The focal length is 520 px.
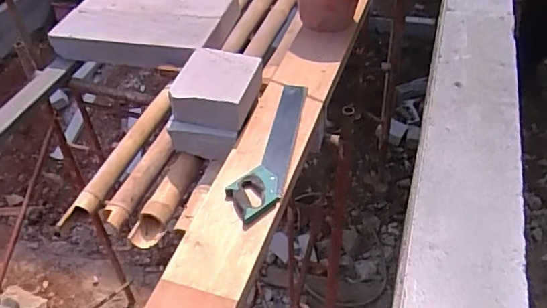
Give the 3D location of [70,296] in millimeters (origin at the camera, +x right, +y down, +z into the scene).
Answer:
(-1041, 729, 2670)

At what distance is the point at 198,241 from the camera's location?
1.13 meters

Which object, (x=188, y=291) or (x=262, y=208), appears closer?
(x=188, y=291)

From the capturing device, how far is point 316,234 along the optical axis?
2.93 m

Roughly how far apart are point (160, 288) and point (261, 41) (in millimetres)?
1242

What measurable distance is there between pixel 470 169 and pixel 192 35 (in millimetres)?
1164

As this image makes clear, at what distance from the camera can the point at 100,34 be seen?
1651 millimetres

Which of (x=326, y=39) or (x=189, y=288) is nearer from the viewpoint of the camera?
(x=189, y=288)

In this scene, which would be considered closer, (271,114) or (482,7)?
(482,7)

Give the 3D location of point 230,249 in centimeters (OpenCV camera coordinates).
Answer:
(-9.3, 20.6, 112.3)

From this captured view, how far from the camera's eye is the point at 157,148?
1421mm

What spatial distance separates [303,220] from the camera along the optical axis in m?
2.96

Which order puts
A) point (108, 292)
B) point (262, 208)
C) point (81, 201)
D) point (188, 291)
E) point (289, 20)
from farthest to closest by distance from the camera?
point (108, 292)
point (289, 20)
point (81, 201)
point (262, 208)
point (188, 291)

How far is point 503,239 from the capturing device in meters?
0.48

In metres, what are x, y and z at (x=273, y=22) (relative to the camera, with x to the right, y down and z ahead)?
(0.001, -0.525, 2.079)

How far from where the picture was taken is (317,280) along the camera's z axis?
2747 millimetres

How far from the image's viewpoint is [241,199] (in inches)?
46.59

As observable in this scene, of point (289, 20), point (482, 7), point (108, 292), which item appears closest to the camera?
point (482, 7)

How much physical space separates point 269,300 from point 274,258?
0.831 feet

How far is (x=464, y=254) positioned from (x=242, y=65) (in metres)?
0.98

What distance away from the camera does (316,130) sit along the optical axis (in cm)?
140.7

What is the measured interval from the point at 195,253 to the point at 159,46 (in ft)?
2.53

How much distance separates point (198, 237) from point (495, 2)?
0.74 meters
